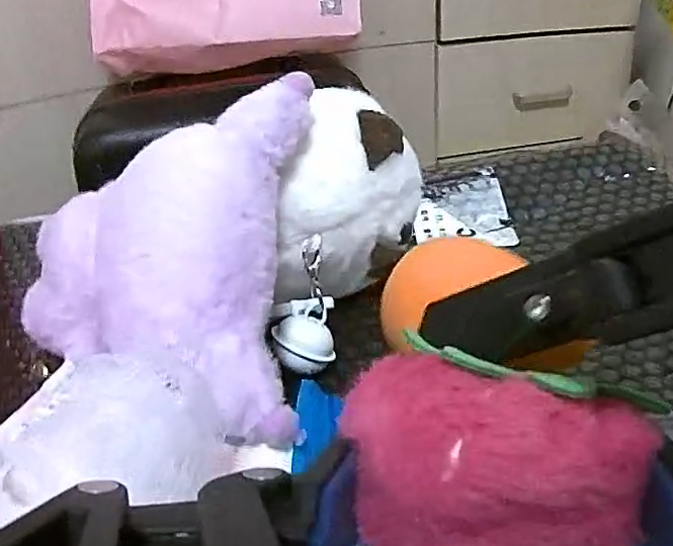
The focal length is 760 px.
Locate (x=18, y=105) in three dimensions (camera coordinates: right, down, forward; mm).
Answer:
(-445, -222, 958)

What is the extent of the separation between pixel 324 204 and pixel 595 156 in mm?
173

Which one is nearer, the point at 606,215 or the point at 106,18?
the point at 606,215

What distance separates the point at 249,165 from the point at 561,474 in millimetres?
127

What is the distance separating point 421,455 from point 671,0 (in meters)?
0.907

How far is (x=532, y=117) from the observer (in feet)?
3.781

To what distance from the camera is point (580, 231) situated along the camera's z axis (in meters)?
0.296

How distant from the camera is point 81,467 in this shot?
13.8 cm

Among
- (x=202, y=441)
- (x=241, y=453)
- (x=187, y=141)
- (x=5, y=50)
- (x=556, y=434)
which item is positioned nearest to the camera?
(x=556, y=434)

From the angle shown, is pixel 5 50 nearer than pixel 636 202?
No

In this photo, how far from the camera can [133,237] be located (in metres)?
0.205

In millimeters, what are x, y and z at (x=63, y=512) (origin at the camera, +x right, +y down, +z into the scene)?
(-39, 32, 96)

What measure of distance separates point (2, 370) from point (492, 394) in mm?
193

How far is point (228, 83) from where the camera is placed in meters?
0.861

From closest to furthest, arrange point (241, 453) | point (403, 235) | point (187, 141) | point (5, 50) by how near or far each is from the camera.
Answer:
point (241, 453) → point (187, 141) → point (403, 235) → point (5, 50)

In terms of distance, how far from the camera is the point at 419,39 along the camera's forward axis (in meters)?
1.041

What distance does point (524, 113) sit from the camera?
1.147 metres

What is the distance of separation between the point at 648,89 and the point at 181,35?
729 millimetres

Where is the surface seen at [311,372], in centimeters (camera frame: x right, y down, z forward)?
(-0.8, 3.1, 23.6)

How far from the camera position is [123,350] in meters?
0.197

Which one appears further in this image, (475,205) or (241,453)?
(475,205)

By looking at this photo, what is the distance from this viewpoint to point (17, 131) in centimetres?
97.4

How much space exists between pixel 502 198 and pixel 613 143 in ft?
0.273
